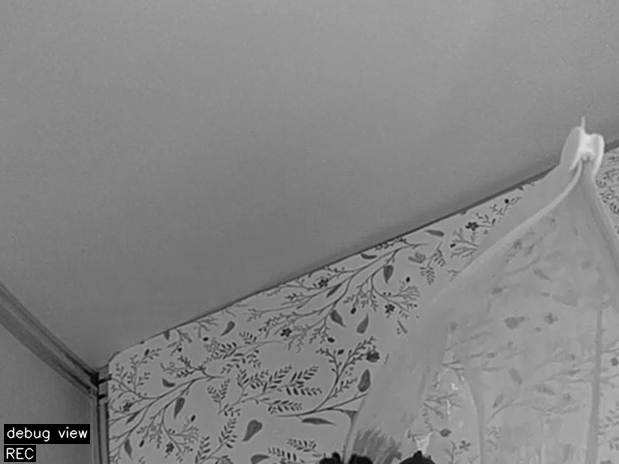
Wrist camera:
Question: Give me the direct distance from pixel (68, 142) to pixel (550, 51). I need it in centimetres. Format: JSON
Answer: {"result_cm": 65.0}

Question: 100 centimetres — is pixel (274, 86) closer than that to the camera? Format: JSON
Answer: {"result": true}

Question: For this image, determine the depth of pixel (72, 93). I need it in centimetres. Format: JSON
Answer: {"result_cm": 40.4}

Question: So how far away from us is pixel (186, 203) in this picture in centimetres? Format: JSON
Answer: {"result_cm": 52.8}

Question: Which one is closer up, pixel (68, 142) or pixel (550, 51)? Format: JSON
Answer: {"result": "pixel (68, 142)"}

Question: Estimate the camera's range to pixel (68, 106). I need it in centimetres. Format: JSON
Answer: {"result_cm": 41.1}

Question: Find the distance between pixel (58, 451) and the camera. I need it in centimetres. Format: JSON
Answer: {"result_cm": 48.4}

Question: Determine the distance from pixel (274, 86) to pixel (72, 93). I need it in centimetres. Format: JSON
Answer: {"result_cm": 22.4}

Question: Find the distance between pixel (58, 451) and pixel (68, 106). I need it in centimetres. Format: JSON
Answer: {"result_cm": 44.8}

